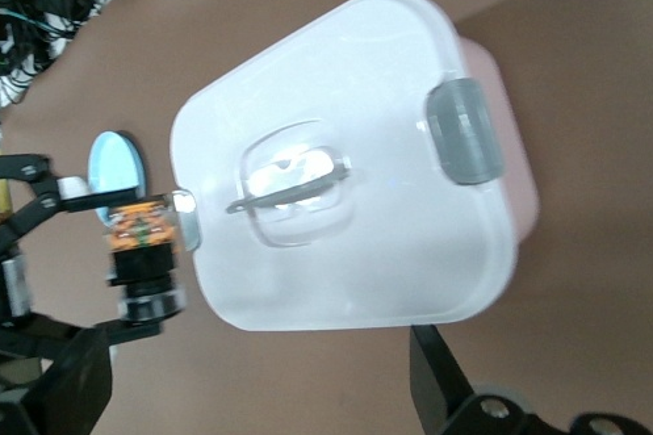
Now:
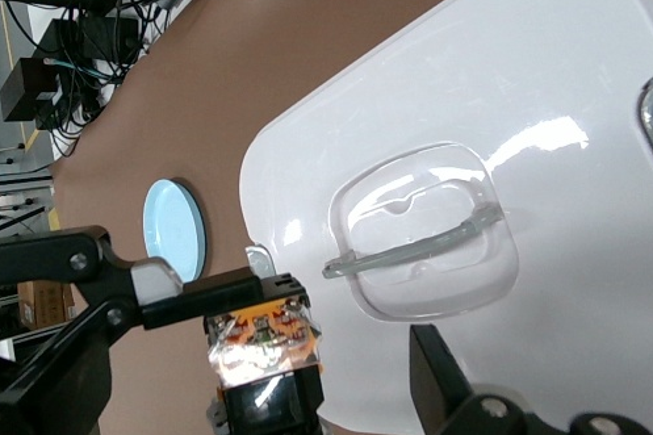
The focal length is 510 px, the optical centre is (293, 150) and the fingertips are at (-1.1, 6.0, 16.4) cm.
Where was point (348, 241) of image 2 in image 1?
[249, 187]
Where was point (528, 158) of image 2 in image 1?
[365, 134]
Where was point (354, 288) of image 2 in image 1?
[252, 223]
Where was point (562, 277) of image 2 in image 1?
[380, 217]
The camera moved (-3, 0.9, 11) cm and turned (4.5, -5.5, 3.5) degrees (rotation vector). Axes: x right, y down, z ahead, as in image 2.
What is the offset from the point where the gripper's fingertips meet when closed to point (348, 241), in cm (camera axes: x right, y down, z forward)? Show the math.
In image 1: (249, 187)
Lens distortion: small
With the camera's turn undone = (249, 187) rotated by (-4.5, 5.5, -3.5) degrees = (301, 229)
Disparity in x = 301 - 348 = -47 px
Pixels from centre = 301 - 293 = 8 px
Depth = (focal length * move right - pixels from centre * move ahead) / disparity = (510 * (-3) - 8 * 11) / (-47) = (-1530 - 88) / (-47) = -1618 / (-47) = 34.4 cm
Right of the camera = (x - centre x) * depth / focal length = (348 - 293) * 34.4 / 510 = 3.7 cm
Down from the camera = (y - centre y) * depth / focal length = (241 - 150) * 34.4 / 510 = 6.1 cm
Offset = (right, down, depth) - fingertips = (3.7, 6.1, 34.4) - (-1.1, 6.0, 16.4) = (4.8, 0.1, 18.0) cm
Is that point where the fingertips would close? no
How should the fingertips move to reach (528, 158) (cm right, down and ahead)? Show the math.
In image 1: (365, 134)
Lens distortion: small
With the camera's turn undone = (365, 134) rotated by (-4.5, 5.5, -3.5) degrees = (416, 168)
Disparity in x = 416 - 528 = -112 px
Pixels from centre = 416 - 293 = 123 px
Depth = (focal length * move right - pixels from centre * move ahead) / disparity = (510 * (-3) - 123 * 11) / (-112) = (-1530 - 1353) / (-112) = -2883 / (-112) = 25.7 cm
Right of the camera = (x - centre x) * depth / focal length = (528 - 293) * 25.7 / 510 = 11.8 cm
Down from the camera = (y - centre y) * depth / focal length = (158 - 150) * 25.7 / 510 = 0.4 cm
Offset = (right, down, depth) - fingertips = (11.8, 0.4, 25.7) - (-1.1, 6.0, 16.4) = (12.9, -5.6, 9.3) cm
Is that point where the fingertips would close? no
